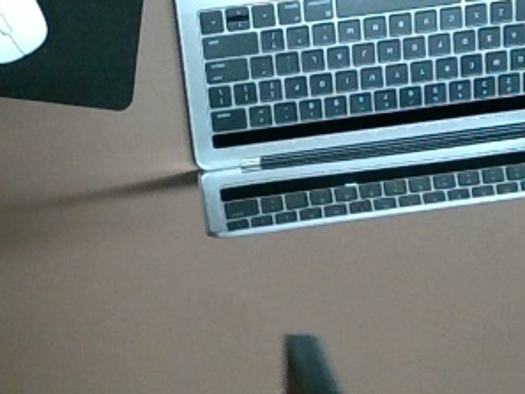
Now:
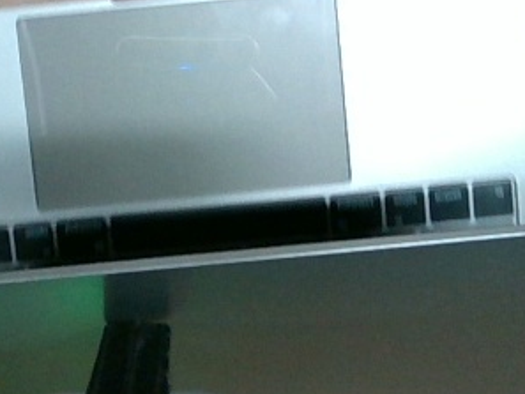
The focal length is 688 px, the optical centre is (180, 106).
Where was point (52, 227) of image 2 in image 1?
[300, 3]
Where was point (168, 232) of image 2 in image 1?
[369, 4]
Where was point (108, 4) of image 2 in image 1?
out of view
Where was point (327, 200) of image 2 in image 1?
out of view
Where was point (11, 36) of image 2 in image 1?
out of view
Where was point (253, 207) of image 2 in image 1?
out of view
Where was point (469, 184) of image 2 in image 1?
out of view
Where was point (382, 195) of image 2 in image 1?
out of view
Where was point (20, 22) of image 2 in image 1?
out of view
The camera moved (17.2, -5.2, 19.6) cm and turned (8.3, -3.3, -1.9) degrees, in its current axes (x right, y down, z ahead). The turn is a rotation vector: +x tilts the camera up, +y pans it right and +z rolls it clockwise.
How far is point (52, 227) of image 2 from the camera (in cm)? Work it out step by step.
In image 1: (300, 3)
Lens distortion: small
Corrected for the turn = (300, 3) rotated by (-8.3, 3.3, 1.9) degrees = (342, 107)
Disparity in x = 342 − 52 = 290 px
Pixels from centre = 342 − 180 = 162 px
Depth = (focal length × move right − pixels from centre × move ahead) ÷ disparity = (688 × 17.2 − 162 × 19.6) ÷ 290 = (11833.6 − 3175.2) ÷ 290 = 8658.4 ÷ 290 = 29.9 cm
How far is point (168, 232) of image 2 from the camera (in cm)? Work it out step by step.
In image 1: (369, 4)
Lens distortion: small
Corrected for the turn = (369, 4) rotated by (-8.3, 3.3, 1.9) degrees = (412, 111)
Disparity in x = 412 − 168 = 244 px
Pixels from centre = 412 − 180 = 232 px
Depth = (focal length × move right − pixels from centre × move ahead) ÷ disparity = (688 × 17.2 − 232 × 19.6) ÷ 244 = (11833.6 − 4547.2) ÷ 244 = 7286.4 ÷ 244 = 29.9 cm
